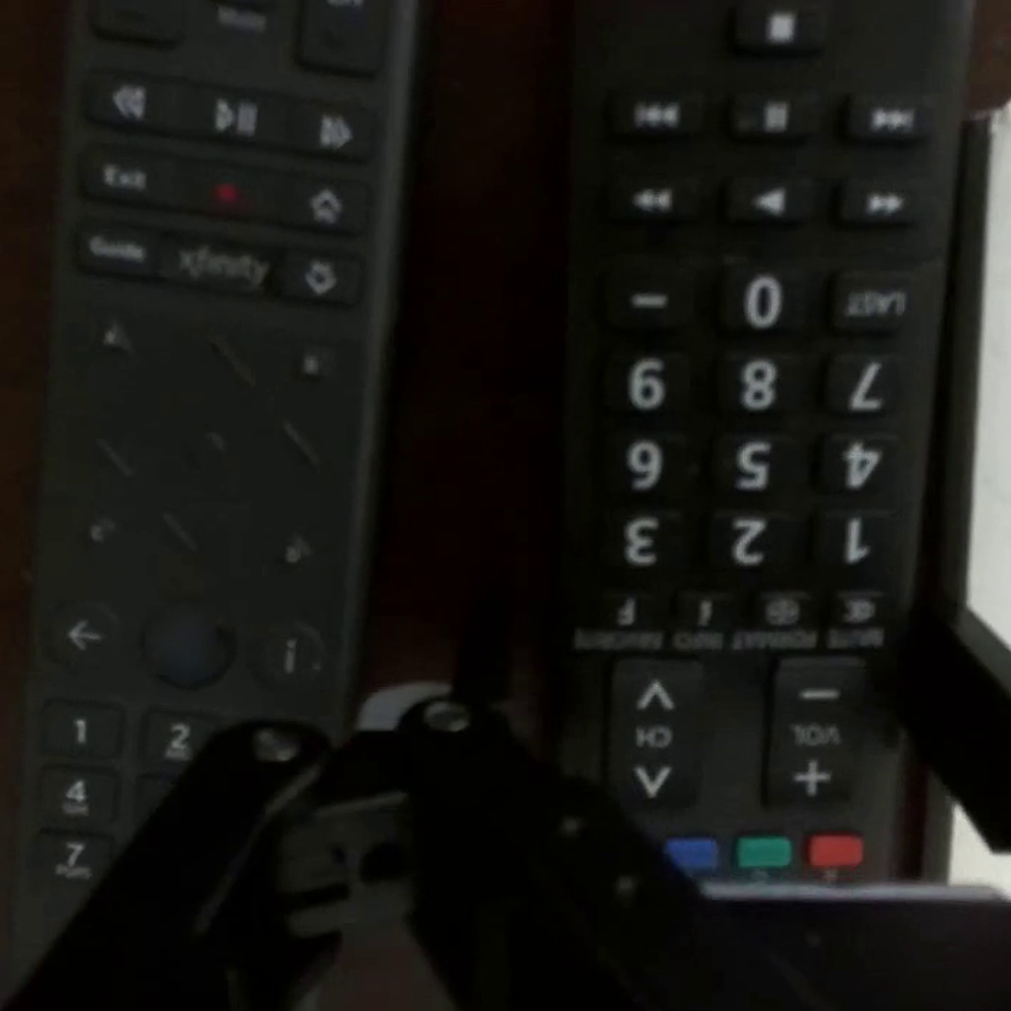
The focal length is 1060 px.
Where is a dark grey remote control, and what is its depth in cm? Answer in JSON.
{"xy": [204, 375], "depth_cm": 13.8}
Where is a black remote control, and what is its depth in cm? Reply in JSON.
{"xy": [765, 348], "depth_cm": 13.6}
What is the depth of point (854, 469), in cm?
14.0
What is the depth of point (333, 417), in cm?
14.0
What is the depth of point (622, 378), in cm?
13.5
